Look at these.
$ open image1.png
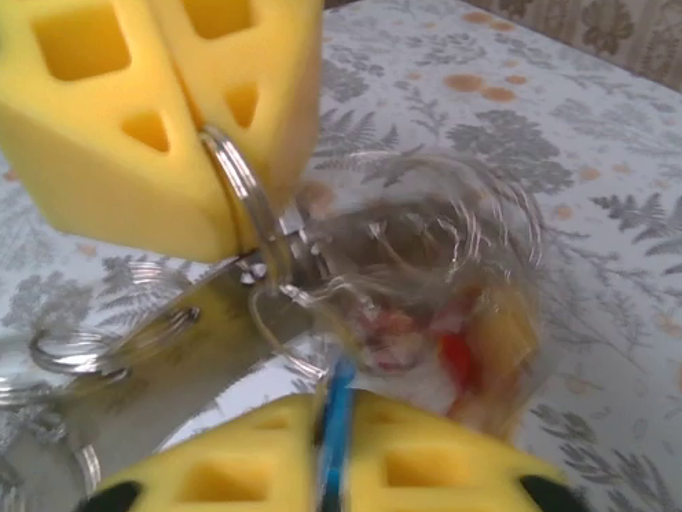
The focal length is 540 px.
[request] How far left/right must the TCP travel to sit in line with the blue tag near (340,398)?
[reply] Right by 0.2 centimetres.
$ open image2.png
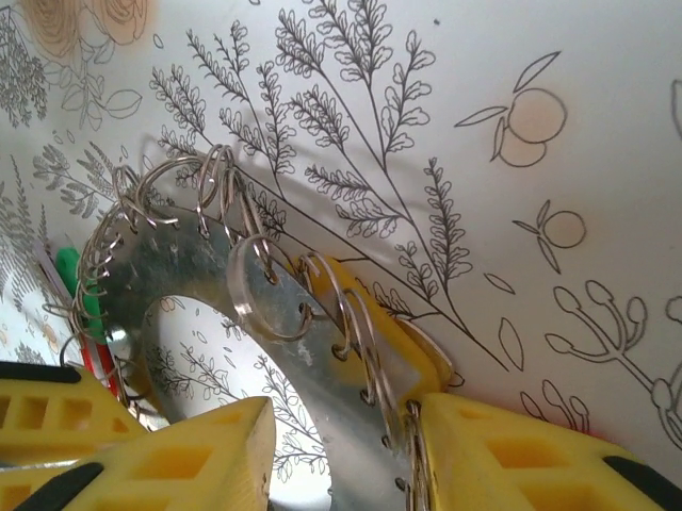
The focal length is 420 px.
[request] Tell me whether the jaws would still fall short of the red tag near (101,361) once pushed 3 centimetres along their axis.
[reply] Yes.
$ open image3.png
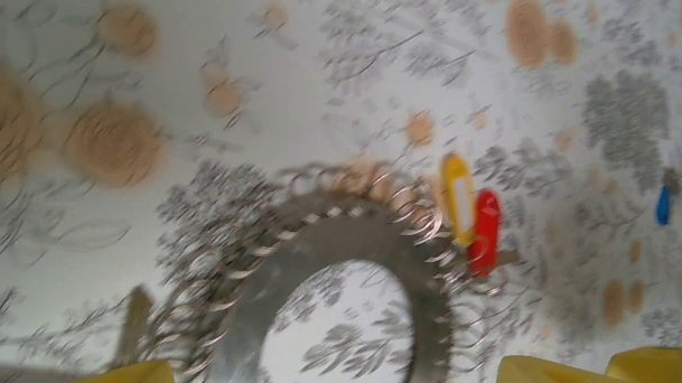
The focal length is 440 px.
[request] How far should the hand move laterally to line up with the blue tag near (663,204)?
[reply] Right by 30.2 centimetres.
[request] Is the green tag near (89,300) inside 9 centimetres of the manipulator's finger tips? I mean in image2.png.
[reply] No.
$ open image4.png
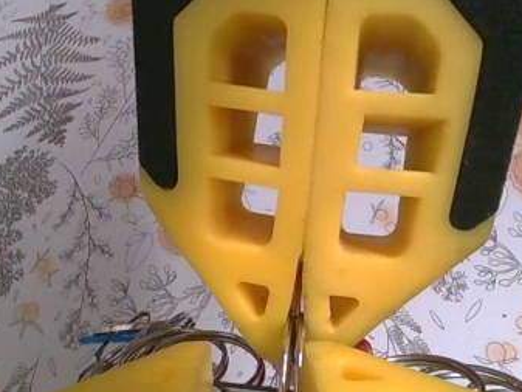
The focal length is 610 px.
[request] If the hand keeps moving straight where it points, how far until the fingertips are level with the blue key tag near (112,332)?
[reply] 17.0 centimetres.
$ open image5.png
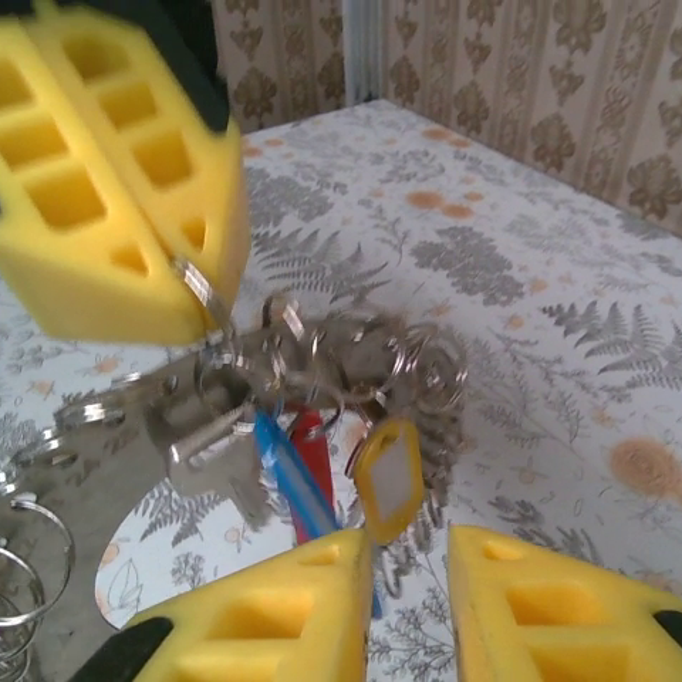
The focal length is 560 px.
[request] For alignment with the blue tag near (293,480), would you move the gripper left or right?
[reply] Left.
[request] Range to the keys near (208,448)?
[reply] 11.2 centimetres.
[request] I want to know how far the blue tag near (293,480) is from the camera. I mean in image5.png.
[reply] 11.0 centimetres.
